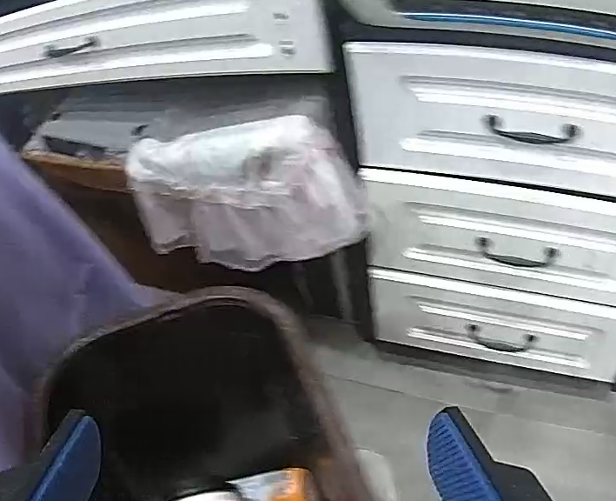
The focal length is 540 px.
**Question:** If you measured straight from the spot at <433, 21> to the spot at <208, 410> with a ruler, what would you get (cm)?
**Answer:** 45.4

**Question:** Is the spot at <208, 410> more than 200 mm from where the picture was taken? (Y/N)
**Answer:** Y

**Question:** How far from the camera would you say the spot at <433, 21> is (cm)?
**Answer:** 52.1

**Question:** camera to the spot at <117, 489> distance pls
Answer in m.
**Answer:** 0.432

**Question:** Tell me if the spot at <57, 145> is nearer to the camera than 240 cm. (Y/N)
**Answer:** Y

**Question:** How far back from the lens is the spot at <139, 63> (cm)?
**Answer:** 70.8

